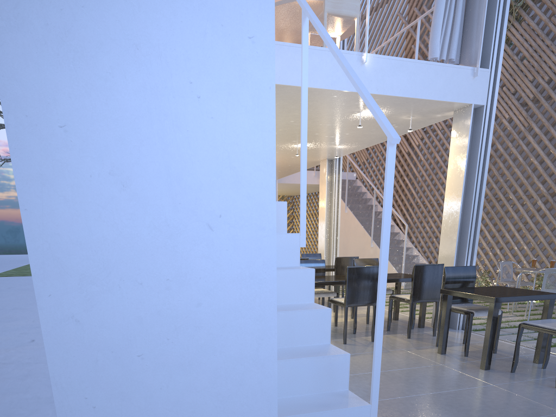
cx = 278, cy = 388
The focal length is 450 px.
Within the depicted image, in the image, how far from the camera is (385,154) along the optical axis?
5.64 metres

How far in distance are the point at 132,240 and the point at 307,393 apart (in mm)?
749

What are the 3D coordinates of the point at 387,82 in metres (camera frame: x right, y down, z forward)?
(0.54, -1.51, 2.21)

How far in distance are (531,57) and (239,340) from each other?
16.2 ft

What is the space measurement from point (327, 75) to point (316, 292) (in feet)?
3.70

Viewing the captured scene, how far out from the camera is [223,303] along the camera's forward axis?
0.38 metres

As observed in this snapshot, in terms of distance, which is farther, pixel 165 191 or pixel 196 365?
pixel 196 365

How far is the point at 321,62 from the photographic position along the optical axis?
6.83 feet

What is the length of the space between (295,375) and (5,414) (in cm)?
111

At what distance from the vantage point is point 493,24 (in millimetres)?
2298

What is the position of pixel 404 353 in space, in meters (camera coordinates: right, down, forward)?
(0.64, -0.17, 2.25)

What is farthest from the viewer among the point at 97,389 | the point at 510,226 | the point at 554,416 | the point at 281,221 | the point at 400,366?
the point at 510,226

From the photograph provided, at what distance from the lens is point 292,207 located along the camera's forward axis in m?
8.06

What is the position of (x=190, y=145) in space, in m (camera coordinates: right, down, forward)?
(-0.07, -0.18, 0.34)

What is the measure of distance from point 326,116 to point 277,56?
2.19ft

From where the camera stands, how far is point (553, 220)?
12.7 ft

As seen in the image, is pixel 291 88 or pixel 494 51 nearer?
pixel 291 88

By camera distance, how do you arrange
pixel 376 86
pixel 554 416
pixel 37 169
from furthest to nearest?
pixel 376 86 → pixel 554 416 → pixel 37 169

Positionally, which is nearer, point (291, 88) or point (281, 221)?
point (281, 221)

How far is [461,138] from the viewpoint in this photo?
97.7 inches

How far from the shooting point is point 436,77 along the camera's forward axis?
2278 millimetres

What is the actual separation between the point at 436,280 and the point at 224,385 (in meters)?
2.39

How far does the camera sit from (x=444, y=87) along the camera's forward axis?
2305mm
